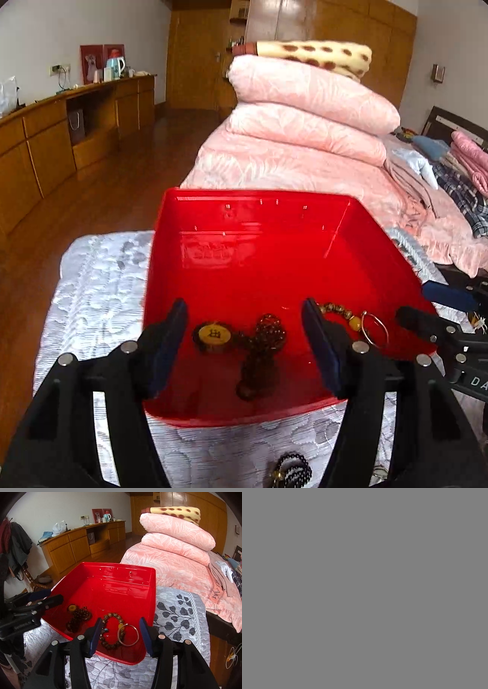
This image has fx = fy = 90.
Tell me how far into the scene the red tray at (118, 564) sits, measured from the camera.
0.266 m

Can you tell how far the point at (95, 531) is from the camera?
1.711 m

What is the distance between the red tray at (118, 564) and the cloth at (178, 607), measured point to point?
0.214 m

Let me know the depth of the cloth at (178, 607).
0.222 m

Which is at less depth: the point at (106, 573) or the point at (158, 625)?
the point at (158, 625)

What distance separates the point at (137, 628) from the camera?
0.194 m

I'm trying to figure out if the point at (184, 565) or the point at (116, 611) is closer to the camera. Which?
the point at (116, 611)

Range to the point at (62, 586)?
0.233 m

